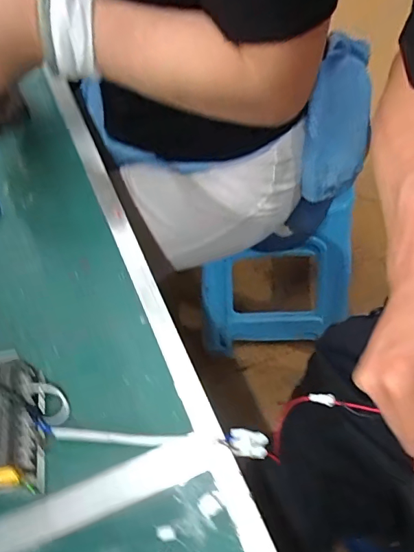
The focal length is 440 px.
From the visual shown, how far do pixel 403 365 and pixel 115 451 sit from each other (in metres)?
0.23

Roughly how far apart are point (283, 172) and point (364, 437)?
383 millimetres

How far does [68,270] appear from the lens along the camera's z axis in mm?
467

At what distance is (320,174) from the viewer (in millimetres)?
682

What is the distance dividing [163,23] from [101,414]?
34.5 cm

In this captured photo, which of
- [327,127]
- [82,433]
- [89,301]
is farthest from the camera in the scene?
[327,127]

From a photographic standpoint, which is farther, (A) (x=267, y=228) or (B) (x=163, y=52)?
(A) (x=267, y=228)

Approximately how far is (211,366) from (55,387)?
82.8 centimetres

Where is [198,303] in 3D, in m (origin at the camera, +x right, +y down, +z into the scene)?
(-0.025, 0.092, 1.197)

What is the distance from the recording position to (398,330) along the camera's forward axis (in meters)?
0.27

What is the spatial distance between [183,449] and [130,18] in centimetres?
37.7

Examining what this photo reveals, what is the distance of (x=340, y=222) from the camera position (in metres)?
0.82

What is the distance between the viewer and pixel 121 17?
1.507ft

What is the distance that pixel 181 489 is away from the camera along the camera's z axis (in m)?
0.32

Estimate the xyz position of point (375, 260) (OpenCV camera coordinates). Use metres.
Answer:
(0.486, -0.019, 1.340)

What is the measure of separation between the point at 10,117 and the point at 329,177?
420 millimetres

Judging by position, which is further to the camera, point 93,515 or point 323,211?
point 323,211

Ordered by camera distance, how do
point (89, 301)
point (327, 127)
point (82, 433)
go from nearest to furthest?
point (82, 433) < point (89, 301) < point (327, 127)

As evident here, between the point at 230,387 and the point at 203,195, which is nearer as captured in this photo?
the point at 203,195

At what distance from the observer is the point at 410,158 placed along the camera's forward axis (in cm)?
36.9

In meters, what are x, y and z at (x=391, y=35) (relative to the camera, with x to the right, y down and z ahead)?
(0.324, -0.394, 0.938)

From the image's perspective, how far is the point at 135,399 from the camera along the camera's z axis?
1.223ft

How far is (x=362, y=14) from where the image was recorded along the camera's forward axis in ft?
2.93
